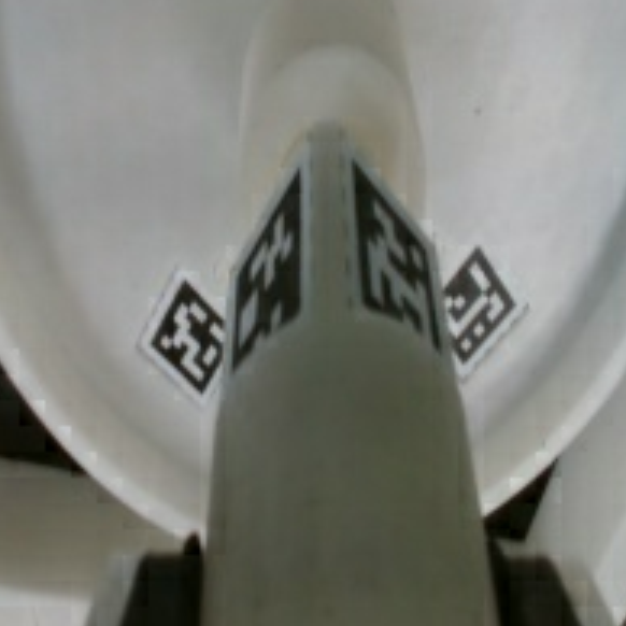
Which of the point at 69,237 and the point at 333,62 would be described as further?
the point at 69,237

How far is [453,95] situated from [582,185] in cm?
4.2

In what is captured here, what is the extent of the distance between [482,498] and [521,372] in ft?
0.092

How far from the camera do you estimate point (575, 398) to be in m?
0.160

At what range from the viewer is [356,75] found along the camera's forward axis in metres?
0.102

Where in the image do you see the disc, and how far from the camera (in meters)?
[72,156], 0.137 meters

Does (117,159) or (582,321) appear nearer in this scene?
(117,159)

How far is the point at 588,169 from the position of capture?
14.3 cm

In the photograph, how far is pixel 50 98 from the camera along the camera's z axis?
0.430ft

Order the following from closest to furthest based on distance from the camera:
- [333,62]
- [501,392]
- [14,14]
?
[333,62] < [14,14] < [501,392]

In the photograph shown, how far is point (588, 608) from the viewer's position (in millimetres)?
74

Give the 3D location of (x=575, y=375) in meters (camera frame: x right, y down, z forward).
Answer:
(0.082, 0.011, 0.161)

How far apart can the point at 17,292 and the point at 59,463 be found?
0.055 metres

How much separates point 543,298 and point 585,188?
2.3 cm

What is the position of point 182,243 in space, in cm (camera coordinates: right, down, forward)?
(-3.8, -1.1, 14.8)

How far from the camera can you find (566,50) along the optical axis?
0.130 metres

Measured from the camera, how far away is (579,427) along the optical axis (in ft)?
0.533

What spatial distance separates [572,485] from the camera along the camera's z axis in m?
0.182

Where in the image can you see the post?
[337,382]
